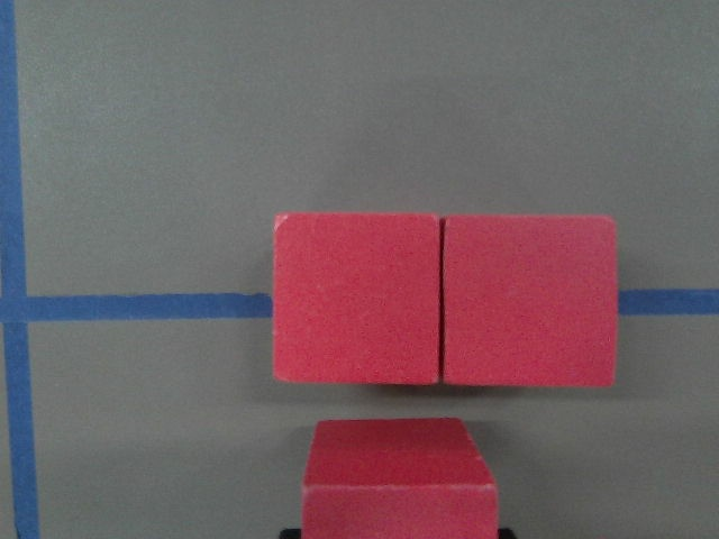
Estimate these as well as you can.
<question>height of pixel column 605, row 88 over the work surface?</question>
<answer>0 mm</answer>
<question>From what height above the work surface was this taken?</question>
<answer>204 mm</answer>
